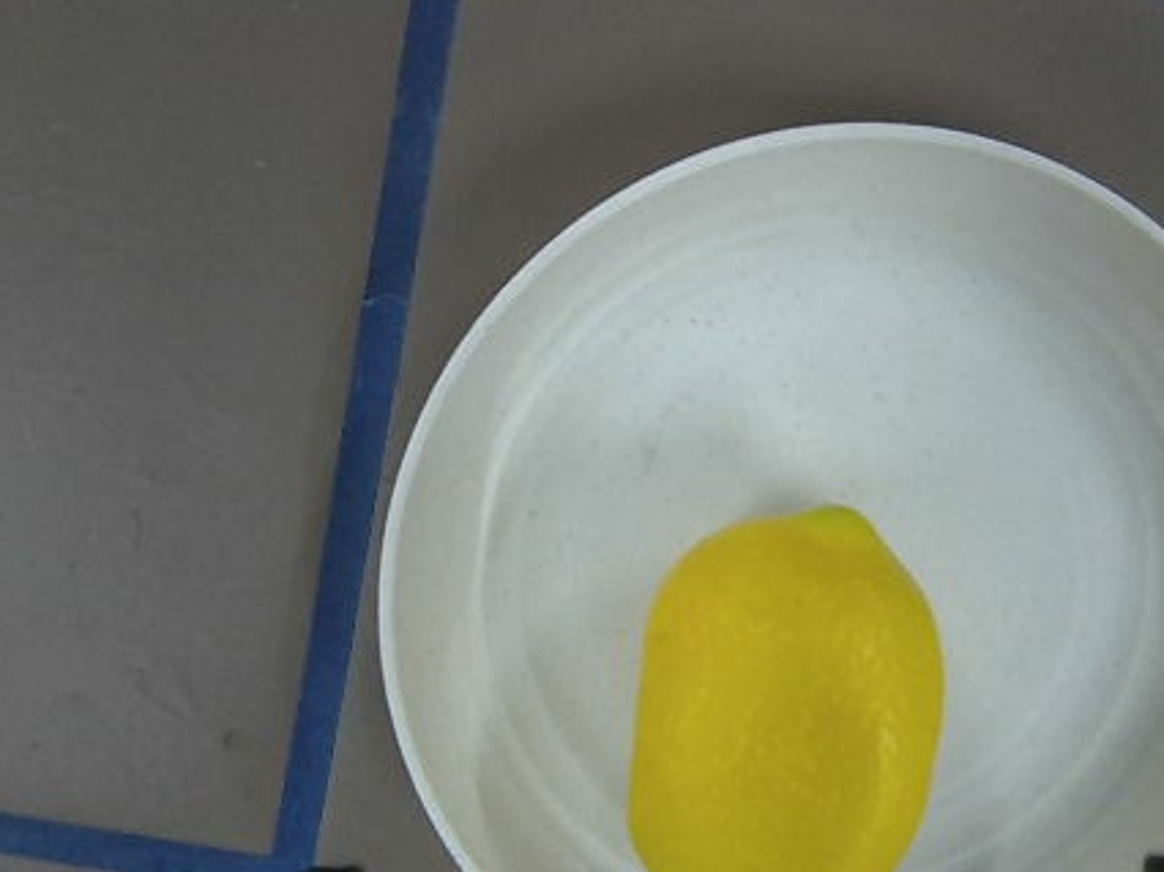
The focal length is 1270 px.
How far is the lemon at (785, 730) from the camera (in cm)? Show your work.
True size ≈ 5.8 cm
Endpoints: (639, 719), (935, 743)
Size in the image = sqrt((935 - 639)^2 + (743 - 719)^2) = 297 px
Depth = focal length * true size / size in the image = 1270 * 5.8 / 297 = 24.8 cm
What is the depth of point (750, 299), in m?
0.28
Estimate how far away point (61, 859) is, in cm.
29.0
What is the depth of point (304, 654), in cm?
28.7
